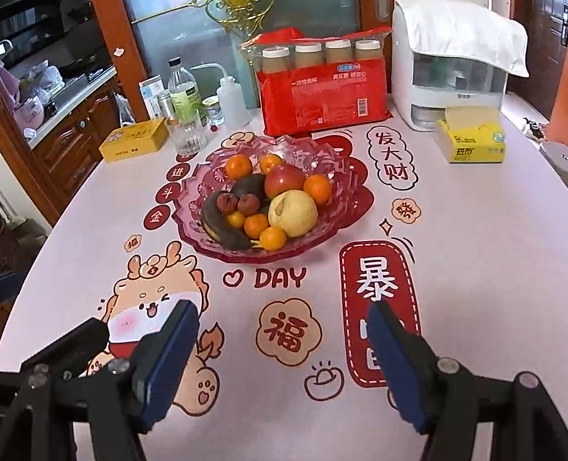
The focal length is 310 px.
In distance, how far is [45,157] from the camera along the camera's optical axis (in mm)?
1134

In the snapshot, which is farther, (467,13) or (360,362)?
(467,13)

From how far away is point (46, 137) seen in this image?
1.124m

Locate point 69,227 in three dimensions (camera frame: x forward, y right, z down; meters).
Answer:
(0.555, -0.481, -0.005)

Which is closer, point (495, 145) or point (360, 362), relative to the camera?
point (360, 362)

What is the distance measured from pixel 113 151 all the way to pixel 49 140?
0.911 metres

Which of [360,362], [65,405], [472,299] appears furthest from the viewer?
[472,299]

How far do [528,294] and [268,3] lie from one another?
0.796 metres

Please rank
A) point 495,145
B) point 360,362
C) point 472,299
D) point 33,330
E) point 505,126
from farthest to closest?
point 505,126 → point 495,145 → point 33,330 → point 472,299 → point 360,362

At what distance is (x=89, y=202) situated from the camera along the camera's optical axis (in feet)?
1.980

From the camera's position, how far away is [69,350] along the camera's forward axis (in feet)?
0.326

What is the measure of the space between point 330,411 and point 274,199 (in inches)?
11.55

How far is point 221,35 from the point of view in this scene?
658 mm

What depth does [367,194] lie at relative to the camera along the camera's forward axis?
0.495m

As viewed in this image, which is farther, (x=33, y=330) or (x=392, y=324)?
(x=33, y=330)

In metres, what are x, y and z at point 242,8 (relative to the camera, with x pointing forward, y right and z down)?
(0.593, -0.101, -0.545)

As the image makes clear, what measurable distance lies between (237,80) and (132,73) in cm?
30.9

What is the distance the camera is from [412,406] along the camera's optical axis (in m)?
0.073

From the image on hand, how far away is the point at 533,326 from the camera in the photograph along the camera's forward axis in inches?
11.41

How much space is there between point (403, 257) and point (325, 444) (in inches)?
10.54

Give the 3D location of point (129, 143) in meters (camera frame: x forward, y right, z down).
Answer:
(0.679, -0.397, -0.221)

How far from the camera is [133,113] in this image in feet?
2.586

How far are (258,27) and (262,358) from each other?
2.380ft
